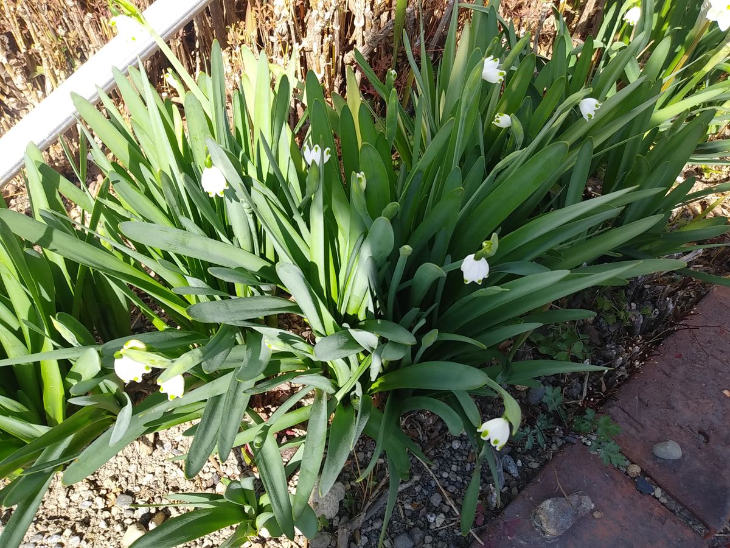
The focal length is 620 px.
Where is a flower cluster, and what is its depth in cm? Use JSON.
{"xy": [142, 369], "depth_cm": 43.3}
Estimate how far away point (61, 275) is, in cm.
59.5
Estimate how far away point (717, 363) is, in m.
0.722
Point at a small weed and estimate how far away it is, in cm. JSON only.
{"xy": [563, 343], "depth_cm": 68.9}
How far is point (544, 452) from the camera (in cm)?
64.4
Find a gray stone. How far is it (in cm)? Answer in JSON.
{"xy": [559, 514], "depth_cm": 58.8}
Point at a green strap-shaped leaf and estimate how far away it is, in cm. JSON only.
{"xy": [311, 453], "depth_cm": 49.3}
